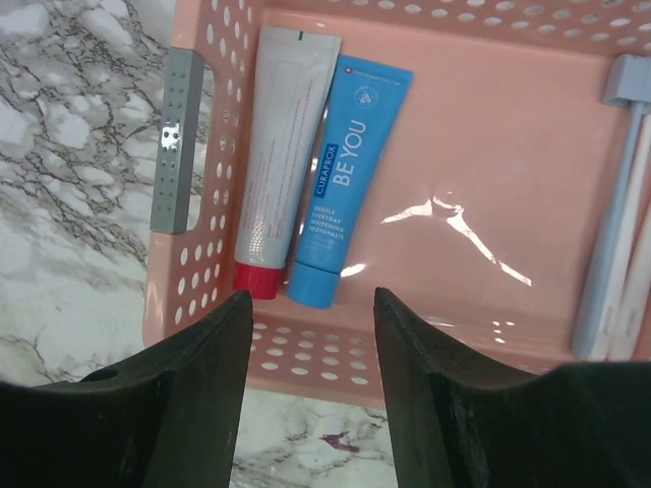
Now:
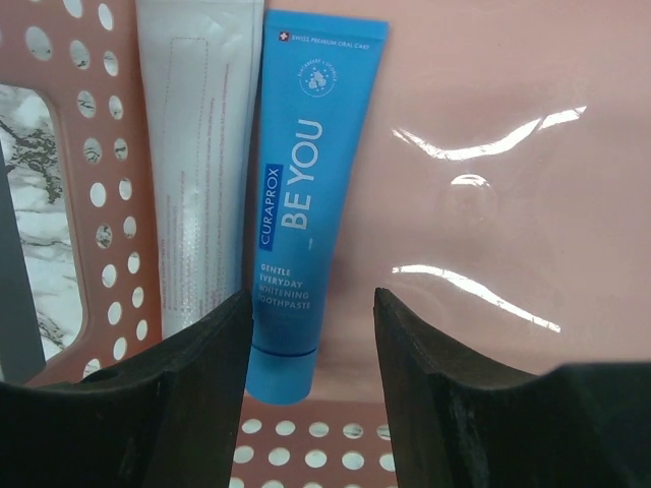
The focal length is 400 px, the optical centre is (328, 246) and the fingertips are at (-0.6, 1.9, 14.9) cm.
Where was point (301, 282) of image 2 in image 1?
[340, 219]
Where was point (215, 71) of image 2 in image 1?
[303, 83]
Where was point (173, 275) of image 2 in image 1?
[255, 205]
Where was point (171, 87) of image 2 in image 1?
[275, 88]
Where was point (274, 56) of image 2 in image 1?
[340, 80]
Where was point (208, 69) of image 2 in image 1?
[298, 81]
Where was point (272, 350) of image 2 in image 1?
[312, 264]
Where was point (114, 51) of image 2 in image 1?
[245, 62]
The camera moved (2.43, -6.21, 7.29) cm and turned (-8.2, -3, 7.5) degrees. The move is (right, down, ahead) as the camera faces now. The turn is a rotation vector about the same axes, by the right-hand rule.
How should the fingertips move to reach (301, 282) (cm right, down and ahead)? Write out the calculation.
Match in image 1: (340, 219)
Lens distortion: small
Corrected for the turn = (340, 219) rotated by (8.2, 3, -7.5) degrees = (354, 158)
Parallax in y = 158 - 282 = -124 px
Pixels from centre = 158 - 246 = -88 px
Depth = (focal length * move down - pixels from centre * move ahead) / parallax = (400 * (-6.21) - (-88) * 7.29) / (-124) = (-2484 - (-641.52)) / (-124) = -1842.48 / (-124) = 14.9 cm
Right of the camera = (x - centre x) * depth / focal length = (301 - 328) * 14.9 / 400 = -1.0 cm
Down from the camera = (y - centre y) * depth / focal length = (282 - 246) * 14.9 / 400 = 1.3 cm
From the fingertips = (right, down, depth) - fingertips = (-1.0, 1.3, 14.9) - (-0.6, 1.9, 14.9) = (-0.4, -0.6, 0.0) cm
Would closing now pinch that exact spot? yes
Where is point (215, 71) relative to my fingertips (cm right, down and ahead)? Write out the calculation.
Match in image 1: (303, 83)
Lens distortion: small
Corrected for the turn = (303, 83) rotated by (8.2, 3, -7.5) degrees = (296, 16)
Parallax in x = 296 - 215 = 81 px
Pixels from centre = 296 - 328 = -32 px
Depth = (focal length * move right - pixels from centre * move ahead) / parallax = (400 * 2.43 - (-32) * 7.29) / 81 = (972 - (-233.28)) / 81 = 1205.28 / 81 = 14.9 cm
Right of the camera = (x - centre x) * depth / focal length = (215 - 328) * 14.9 / 400 = -4.2 cm
Down from the camera = (y - centre y) * depth / focal length = (71 - 246) * 14.9 / 400 = -6.5 cm
From the fingertips = (right, down, depth) - fingertips = (-4.2, -6.5, 14.9) - (-0.6, 1.9, 14.9) = (-3.6, -8.4, 0.0) cm
Would closing now pinch that exact spot? no
